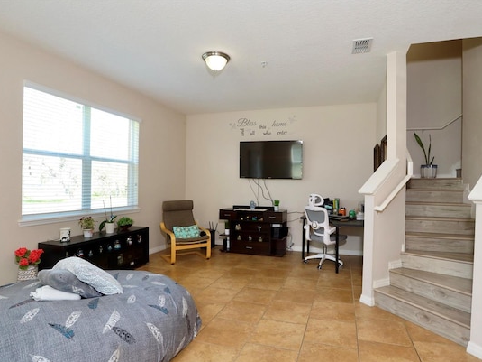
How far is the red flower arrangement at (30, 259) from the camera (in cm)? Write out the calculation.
Opposite edges: (14, 252), (43, 252)
True span ≈ 29.3 cm
Span in pixels = 43 - 14 = 29 px
Focal length ≈ 280 px
Distance = focal length × true span / span in pixels = 280 × 29.3 / 29 = 282.9 cm
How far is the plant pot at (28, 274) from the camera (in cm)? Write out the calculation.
Opposite edges: (17, 274), (37, 271)
True span ≈ 20.7 cm
Span in pixels = √((37 - 17)² + (274 - 271)²) = 20 px
Distance = focal length × true span / span in pixels = 280 × 20.7 / 20 = 289.8 cm
